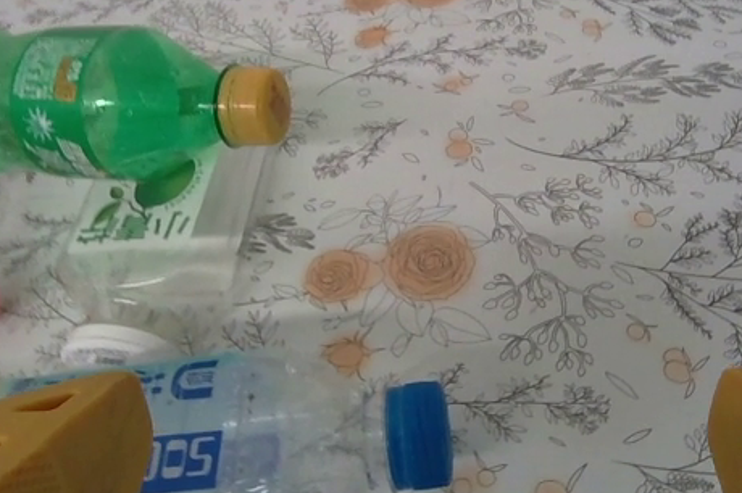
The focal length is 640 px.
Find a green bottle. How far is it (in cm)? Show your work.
Position in the image: (121, 103)
Endpoints: (99, 26), (99, 176)
Apparent size = 176 − 26 = 150 px
Real size ≈ 5.7 cm
Distance = focal length × real size ÷ apparent size = 640 × 5.7 ÷ 150 = 24.3 cm
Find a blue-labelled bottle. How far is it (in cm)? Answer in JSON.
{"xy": [268, 447], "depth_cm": 18.3}
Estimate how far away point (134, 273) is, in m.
0.244
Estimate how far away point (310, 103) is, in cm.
35.1
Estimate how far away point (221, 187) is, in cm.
26.8
